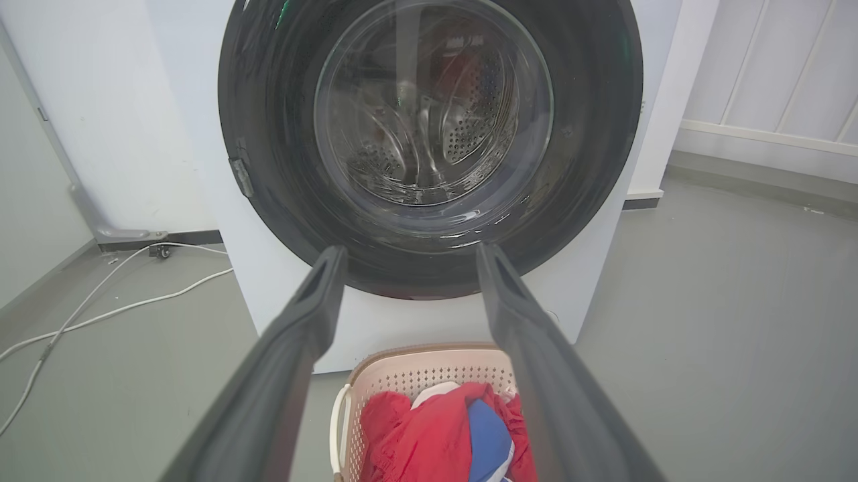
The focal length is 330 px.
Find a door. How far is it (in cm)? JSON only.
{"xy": [269, 168], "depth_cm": 38.8}
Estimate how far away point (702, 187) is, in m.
1.379
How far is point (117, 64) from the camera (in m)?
0.801
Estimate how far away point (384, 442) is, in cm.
47.4
